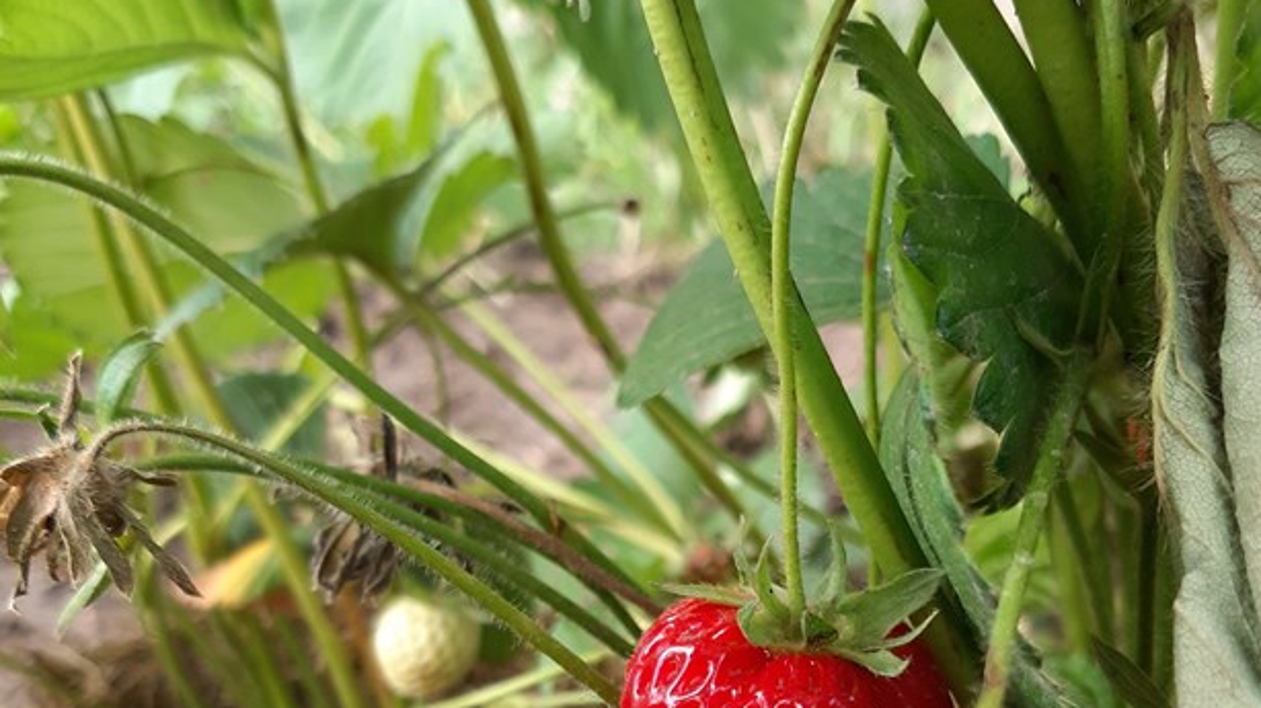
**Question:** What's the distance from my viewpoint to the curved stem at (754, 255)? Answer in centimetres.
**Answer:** Estimated at 25.5 centimetres.

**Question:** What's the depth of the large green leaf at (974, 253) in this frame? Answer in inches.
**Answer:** Maybe 9.7 inches.

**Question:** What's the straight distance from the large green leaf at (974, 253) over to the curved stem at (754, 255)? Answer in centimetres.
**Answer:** Estimated: 2.5 centimetres.

